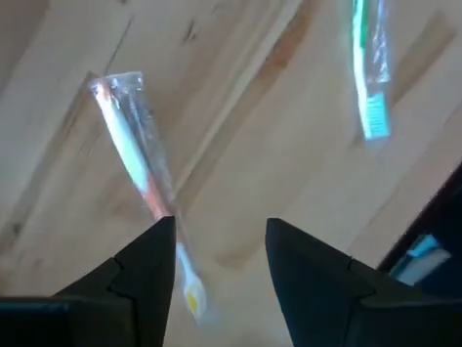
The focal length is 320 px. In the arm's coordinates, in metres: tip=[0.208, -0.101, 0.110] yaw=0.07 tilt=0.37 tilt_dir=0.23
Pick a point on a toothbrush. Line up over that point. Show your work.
Toothbrush: pixel (132, 155)
Going straight down, the gripper lands at: (147, 164)
Error right in the image ≈ -0.010 m
Error up in the image ≈ 0.007 m
Image right, in the arm's axes = (cos(yaw), sin(yaw)) = (cos(0.07), sin(0.07)) = (0.998, 0.070)
Image up, in the arm's axes = (-sin(yaw), cos(yaw)) = (-0.070, 0.998)
Move = error right × image right + error up × image up = -0.010 × (0.998, 0.070) + 0.007 × (-0.070, 0.998) = (-0.010, 0.006) m
Target = tip + move = (0.208, -0.101) + (-0.010, 0.006) = (0.198, -0.095) m
Distance to move = √((-0.010)² + 0.006²) = 0.012 m
Lined up before the move (within 0.02 m)? 0.012 < 0.02, so yes
